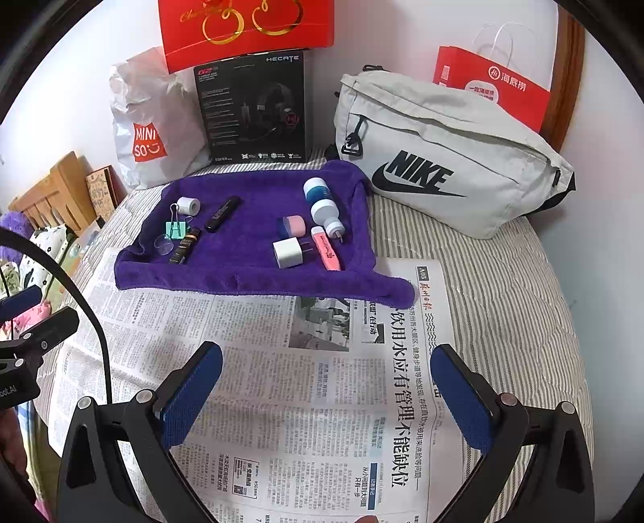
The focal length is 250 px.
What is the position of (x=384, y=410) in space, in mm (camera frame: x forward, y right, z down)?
(195, 52, 123)

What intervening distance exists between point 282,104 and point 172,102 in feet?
0.69

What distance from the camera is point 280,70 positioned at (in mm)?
306

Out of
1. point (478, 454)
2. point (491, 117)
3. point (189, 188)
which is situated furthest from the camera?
point (189, 188)

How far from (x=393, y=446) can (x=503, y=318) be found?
208 millimetres

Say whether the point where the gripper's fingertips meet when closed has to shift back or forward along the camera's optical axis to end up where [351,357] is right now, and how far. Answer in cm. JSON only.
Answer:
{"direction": "forward", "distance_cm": 10.2}

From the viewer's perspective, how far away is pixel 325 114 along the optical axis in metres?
0.44

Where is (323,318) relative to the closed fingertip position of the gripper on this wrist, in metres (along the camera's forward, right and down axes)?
(0.129, -0.004, 0.011)

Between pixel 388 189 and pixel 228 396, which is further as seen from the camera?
pixel 388 189

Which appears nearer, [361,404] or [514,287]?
[361,404]

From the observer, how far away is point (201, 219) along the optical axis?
0.35 meters

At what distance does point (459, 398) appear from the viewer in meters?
0.07

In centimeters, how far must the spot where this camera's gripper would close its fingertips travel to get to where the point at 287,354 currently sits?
12.0

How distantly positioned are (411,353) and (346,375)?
7.0cm

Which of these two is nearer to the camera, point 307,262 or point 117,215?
point 307,262

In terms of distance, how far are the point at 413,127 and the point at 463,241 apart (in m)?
0.19

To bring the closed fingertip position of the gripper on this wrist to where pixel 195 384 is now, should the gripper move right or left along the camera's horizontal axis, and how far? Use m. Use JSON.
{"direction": "left", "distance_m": 0.051}

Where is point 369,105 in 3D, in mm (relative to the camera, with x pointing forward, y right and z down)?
(305, 64, -252)

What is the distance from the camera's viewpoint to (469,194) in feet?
0.95

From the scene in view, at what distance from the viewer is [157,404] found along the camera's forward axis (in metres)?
0.06

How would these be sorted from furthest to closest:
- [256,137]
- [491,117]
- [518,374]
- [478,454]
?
1. [256,137]
2. [491,117]
3. [518,374]
4. [478,454]

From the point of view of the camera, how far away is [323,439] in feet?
0.59

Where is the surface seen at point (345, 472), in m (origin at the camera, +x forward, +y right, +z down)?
(0.162, 0.016, 0.170)

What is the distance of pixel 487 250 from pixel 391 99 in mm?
272

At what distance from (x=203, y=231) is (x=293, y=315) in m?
0.20

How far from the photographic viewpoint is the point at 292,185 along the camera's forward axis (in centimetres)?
37.7

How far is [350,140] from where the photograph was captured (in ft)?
1.11
